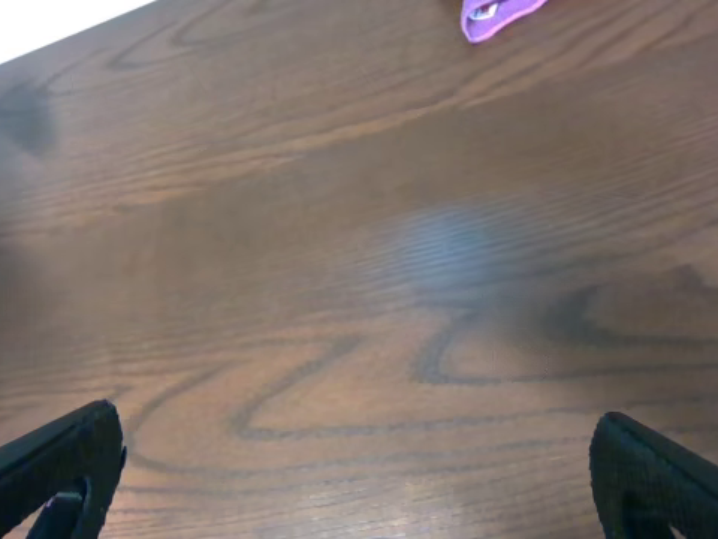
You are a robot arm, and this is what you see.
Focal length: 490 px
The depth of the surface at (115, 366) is 0.40 m.
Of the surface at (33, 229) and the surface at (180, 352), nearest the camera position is the surface at (180, 352).
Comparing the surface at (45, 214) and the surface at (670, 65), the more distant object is the surface at (45, 214).
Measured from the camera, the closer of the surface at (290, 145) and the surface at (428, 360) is the surface at (428, 360).
